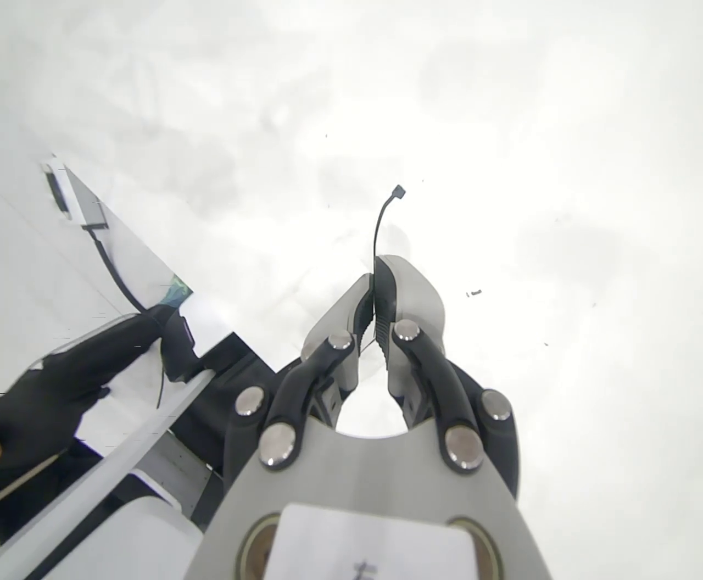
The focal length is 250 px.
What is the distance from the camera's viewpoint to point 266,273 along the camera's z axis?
8.76 inches

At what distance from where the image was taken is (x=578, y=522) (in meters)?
0.263

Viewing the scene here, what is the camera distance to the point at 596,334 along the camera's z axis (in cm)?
20.0

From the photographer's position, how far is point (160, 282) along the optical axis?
3.451 ft

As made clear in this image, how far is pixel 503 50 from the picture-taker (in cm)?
15.3

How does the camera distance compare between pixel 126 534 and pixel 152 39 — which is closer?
pixel 152 39

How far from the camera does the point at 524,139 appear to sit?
16.6cm

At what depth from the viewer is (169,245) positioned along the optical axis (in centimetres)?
22.6

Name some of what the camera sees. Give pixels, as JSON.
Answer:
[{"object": "zip tie", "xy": [377, 233]}]

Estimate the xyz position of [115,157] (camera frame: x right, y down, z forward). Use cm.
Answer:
(-21.8, -9.6, 20.7)

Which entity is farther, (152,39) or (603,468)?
(603,468)

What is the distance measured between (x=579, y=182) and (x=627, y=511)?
343mm

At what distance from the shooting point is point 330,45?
165mm

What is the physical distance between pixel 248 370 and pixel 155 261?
742 millimetres

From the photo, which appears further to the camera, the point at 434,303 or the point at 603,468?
the point at 603,468

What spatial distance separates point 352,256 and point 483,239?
105mm

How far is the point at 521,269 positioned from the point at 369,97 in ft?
0.562

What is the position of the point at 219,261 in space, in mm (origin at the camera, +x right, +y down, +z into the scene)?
(-141, -9, 225)
